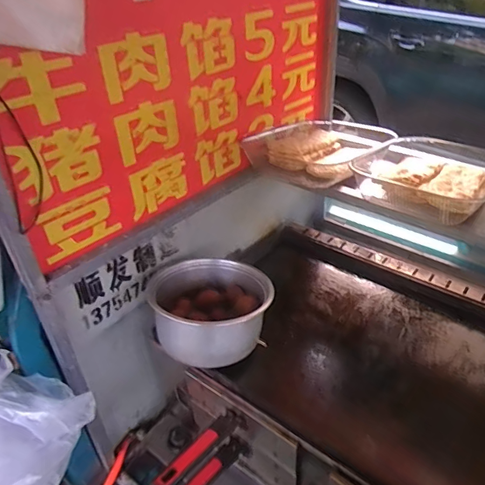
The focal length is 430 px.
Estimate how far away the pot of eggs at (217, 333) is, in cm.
89.3
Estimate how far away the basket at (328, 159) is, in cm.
106.5
